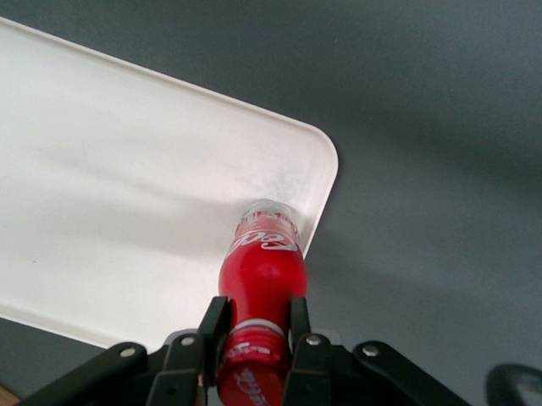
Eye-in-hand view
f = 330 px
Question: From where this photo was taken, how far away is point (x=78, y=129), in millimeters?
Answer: 287 mm

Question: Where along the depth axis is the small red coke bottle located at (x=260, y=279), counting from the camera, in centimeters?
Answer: 15.6 cm

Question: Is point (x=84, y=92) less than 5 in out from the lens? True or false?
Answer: false

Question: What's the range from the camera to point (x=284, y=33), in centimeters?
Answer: 27.0 cm

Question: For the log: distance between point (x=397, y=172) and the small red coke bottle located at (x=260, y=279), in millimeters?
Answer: 192 mm

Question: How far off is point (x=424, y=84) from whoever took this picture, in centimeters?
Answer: 27.8 cm

